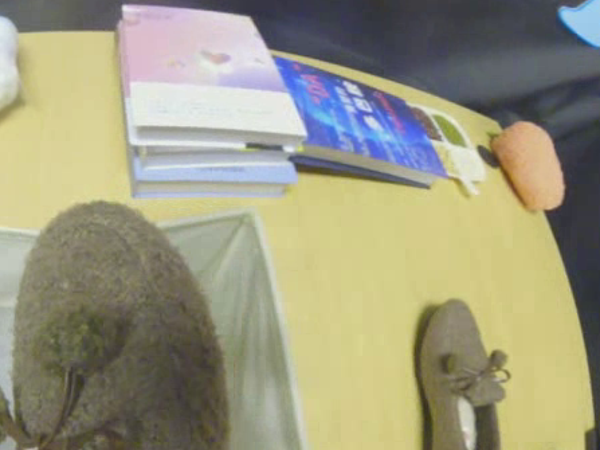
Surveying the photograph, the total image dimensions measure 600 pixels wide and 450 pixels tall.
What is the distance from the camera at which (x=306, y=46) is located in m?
0.787

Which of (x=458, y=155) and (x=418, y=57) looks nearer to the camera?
(x=458, y=155)

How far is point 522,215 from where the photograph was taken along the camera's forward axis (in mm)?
778

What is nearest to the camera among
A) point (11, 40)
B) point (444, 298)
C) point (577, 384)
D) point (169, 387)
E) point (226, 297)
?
point (169, 387)

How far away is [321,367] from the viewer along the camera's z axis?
0.386 meters

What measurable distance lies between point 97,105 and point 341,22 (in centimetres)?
49.9

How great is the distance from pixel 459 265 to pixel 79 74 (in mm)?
560

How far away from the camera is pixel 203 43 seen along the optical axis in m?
0.443

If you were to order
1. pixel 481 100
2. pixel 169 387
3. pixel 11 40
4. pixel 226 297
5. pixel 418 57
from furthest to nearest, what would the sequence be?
pixel 481 100
pixel 418 57
pixel 11 40
pixel 226 297
pixel 169 387

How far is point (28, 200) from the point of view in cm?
34.7

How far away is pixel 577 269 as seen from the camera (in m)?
1.161

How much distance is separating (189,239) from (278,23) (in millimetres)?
655

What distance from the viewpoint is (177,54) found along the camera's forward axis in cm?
41.3

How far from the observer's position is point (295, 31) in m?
0.747

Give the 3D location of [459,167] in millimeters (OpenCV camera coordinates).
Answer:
(263, -122, 698)

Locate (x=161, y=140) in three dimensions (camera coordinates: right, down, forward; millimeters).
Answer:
(-112, -88, 361)

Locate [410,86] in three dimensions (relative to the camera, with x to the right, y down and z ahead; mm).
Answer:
(250, -365, 925)

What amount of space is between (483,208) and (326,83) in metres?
0.348

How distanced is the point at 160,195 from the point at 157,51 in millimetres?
176

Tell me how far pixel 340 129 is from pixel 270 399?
1.241 feet

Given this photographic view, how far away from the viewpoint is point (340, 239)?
1.601ft

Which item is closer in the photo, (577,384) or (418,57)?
(577,384)

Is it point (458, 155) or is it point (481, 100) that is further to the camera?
point (481, 100)
